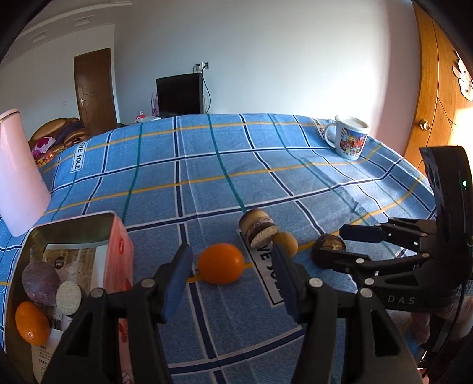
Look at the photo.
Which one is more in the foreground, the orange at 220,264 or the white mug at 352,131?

orange

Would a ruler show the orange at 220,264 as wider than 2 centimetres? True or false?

True

